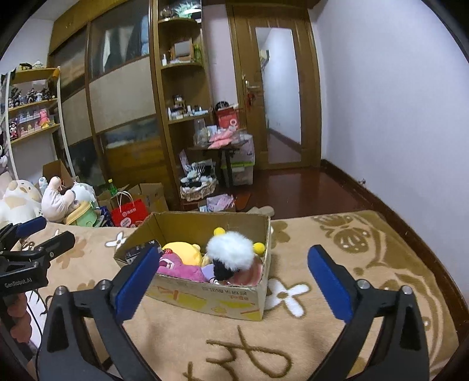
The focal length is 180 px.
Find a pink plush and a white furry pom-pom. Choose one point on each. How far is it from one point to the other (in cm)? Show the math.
Pink plush: pixel (171, 266), depth ≈ 25.8 cm
White furry pom-pom: pixel (230, 248), depth ≈ 20.3 cm
Difference in the image plane ≈ 10.7 cm
Depth difference = 25.8 − 20.3 = 5.5 cm
Total distance = √(difference in the image plane² + depth difference²) = √(10.7² + 5.5²) = 12.0 cm
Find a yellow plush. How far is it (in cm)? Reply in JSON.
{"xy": [189, 254], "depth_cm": 32.3}
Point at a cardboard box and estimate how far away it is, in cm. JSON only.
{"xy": [245, 303], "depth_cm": 20.3}
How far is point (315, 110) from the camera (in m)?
1.693
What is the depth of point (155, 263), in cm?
9.8
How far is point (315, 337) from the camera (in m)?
0.182
